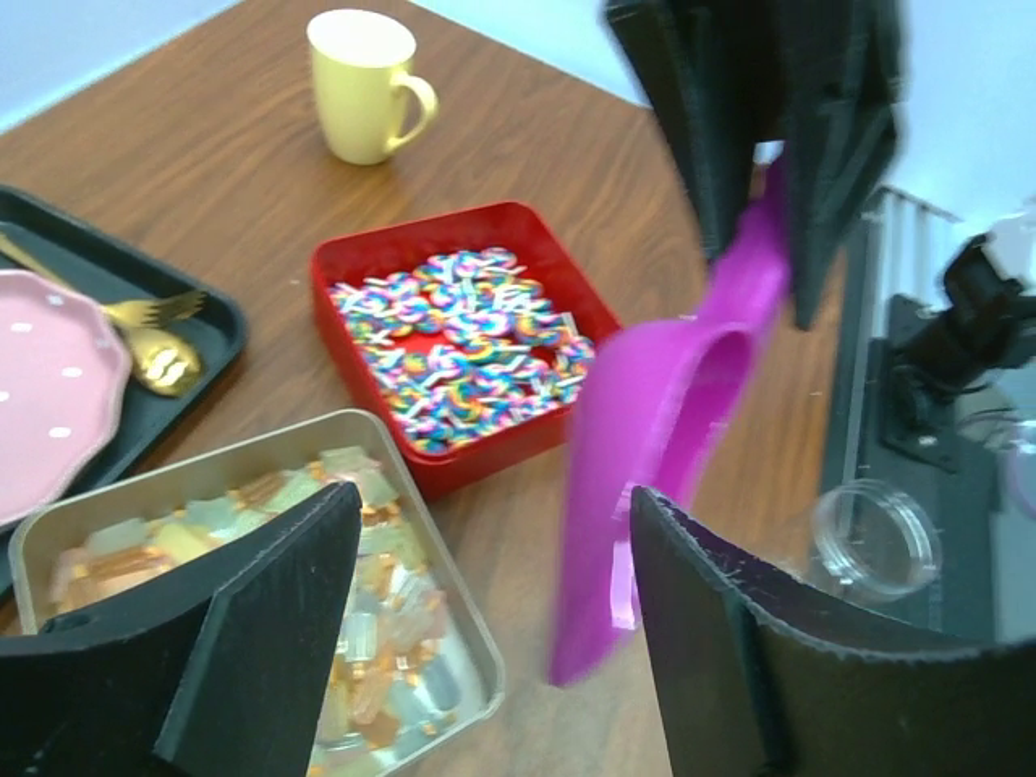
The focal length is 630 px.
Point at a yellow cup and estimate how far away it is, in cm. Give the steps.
Pixel: (361, 49)
Opposite edges: (317, 99), (410, 67)
Size in the image = √((410 − 317)² + (99 − 67)²) = 98 px
True size ≈ 8.3 cm
Depth = focal length × true size / size in the image = 630 × 8.3 / 98 = 53.4 cm
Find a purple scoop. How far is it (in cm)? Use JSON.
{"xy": [667, 381], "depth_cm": 17.2}
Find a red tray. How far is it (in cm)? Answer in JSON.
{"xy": [368, 254], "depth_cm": 46.7}
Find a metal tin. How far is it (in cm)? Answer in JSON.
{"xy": [146, 497], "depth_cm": 33.8}
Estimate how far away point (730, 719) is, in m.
0.078
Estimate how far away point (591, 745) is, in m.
0.354
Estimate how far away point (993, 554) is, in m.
0.487
